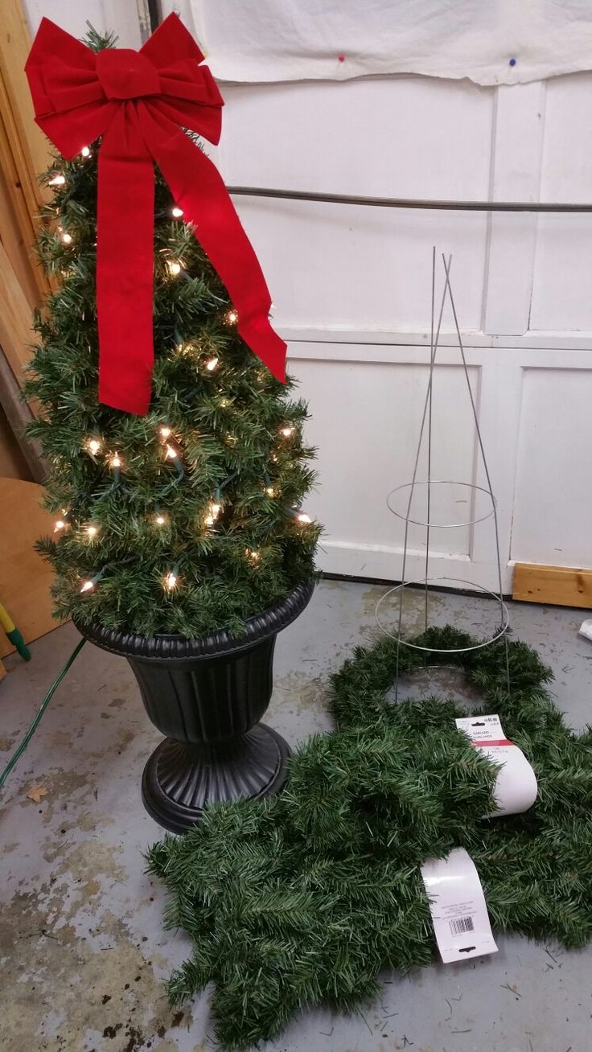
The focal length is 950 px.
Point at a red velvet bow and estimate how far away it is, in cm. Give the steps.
Location: (126, 188)
Opposite edges: (113, 50), (145, 409)
Size in the image = √((145 - 113)² + (409 - 50)²) = 360 px
Physical size ≈ 48.4 cm
Depth = focal length × physical size / size in the image = 950 × 48.4 / 360 = 127.7 cm
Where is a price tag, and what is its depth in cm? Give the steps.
Location: (458, 907)
Opposite edges: (448, 856), (469, 959)
Size in the image = √((469 - 448)² + (959 - 856)²) = 105 px
Physical size ≈ 15.7 cm
Depth = focal length × physical size / size in the image = 950 × 15.7 / 105 = 142.0 cm
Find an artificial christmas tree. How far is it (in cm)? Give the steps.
Location: (197, 433)
Opposite edges: (108, 41), (222, 799)
Size in the image = √((222 - 108)² + (799 - 41)²) = 767 px
Physical size ≈ 110.1 cm
Depth = focal length × physical size / size in the image = 950 × 110.1 / 767 = 136.4 cm
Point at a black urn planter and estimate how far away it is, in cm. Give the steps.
Location: (207, 712)
Opposite edges: (187, 830), (222, 630)
Size in the image = √((222 - 187)² + (830 - 630)²) = 203 px
Physical size ≈ 33.5 cm
Depth = focal length × physical size / size in the image = 950 × 33.5 / 203 = 156.8 cm
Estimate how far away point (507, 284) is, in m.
1.938
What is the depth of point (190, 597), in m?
1.411
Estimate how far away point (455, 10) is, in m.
1.738
